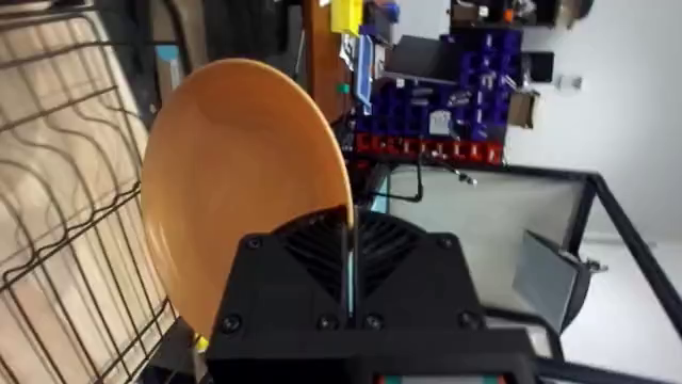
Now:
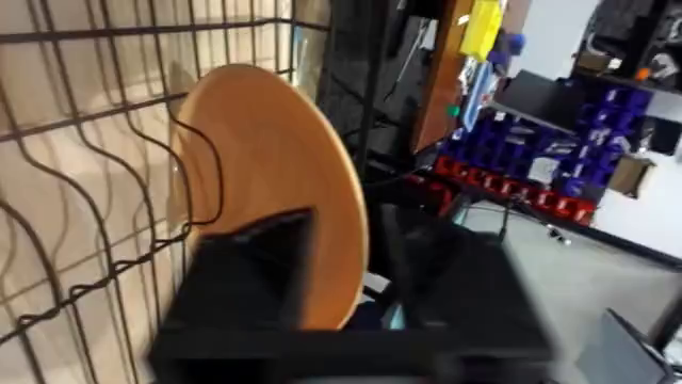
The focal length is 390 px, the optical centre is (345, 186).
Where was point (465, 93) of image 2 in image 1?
[351, 69]
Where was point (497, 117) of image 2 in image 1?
[398, 85]
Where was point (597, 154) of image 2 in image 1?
[491, 97]
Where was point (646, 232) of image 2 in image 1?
[547, 155]
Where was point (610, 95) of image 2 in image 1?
[487, 41]
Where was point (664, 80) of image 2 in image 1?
[528, 17]
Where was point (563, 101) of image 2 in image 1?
[448, 56]
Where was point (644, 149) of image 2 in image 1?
[527, 82]
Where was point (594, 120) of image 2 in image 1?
[480, 66]
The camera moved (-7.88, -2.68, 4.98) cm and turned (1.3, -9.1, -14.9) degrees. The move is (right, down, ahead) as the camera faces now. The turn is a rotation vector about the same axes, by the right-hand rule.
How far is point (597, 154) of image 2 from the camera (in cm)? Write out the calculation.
Match in image 1: (491, 97)
Lens distortion: small
Corrected for the turn = (491, 97) rotated by (-1.3, 9.1, 14.9) degrees = (584, 151)
Shift in x = 584 - 597 = -13 px
Pixels from centre = 584 - 345 = 239 px
Depth = (focal length * move right - pixels from centre * move ahead) / shift = (390 * (-7.88) - 239 * 4.98) / (-13) = (-3073.2 - 1190.22) / (-13) = -4263.42 / (-13) = 328.0 cm
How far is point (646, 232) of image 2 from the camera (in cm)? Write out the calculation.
Match in image 1: (547, 155)
Lens distortion: small
Corrected for the turn = (547, 155) rotated by (-1.3, 9.1, 14.9) degrees = (633, 228)
Shift in x = 633 - 646 = -13 px
Pixels from centre = 633 - 345 = 288 px
Depth = (focal length * move right - pixels from centre * move ahead) / shift = (390 * (-7.88) - 288 * 4.98) / (-13) = (-3073.2 - 1434.24) / (-13) = -4507.44 / (-13) = 346.7 cm
